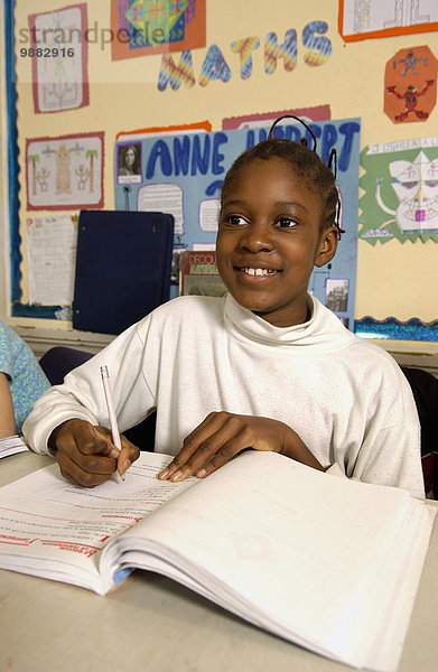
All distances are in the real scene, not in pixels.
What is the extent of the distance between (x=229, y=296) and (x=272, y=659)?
0.67 m

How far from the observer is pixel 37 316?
206 centimetres

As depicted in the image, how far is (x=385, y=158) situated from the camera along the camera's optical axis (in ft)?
4.71

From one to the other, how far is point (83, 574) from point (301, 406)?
1.64 feet

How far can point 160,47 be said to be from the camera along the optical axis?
1.71 metres

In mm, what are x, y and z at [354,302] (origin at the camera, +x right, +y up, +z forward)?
(385, 94, 1514)

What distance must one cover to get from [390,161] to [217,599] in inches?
51.9

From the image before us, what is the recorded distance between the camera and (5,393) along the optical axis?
1032mm

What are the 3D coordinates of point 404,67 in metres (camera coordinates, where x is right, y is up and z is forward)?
(0.48, 0.70, 1.39)

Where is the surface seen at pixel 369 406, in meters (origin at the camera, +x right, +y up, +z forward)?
(0.23, -0.11, 0.82)

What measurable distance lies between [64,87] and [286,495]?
1846 millimetres

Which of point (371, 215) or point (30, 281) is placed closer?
point (371, 215)

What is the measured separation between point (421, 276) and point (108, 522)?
1.17m

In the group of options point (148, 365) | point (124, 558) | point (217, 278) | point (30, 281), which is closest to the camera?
point (124, 558)

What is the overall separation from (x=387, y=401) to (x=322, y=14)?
3.91ft

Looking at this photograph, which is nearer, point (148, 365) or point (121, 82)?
point (148, 365)

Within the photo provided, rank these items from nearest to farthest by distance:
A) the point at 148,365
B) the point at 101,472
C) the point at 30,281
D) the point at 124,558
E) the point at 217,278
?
the point at 124,558, the point at 101,472, the point at 148,365, the point at 217,278, the point at 30,281

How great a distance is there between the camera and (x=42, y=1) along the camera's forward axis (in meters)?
1.90

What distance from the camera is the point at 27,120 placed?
1993mm

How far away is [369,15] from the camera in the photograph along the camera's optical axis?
142cm

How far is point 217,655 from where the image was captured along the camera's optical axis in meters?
0.35

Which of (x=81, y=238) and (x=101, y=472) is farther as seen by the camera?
(x=81, y=238)

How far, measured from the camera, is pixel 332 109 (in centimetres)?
149
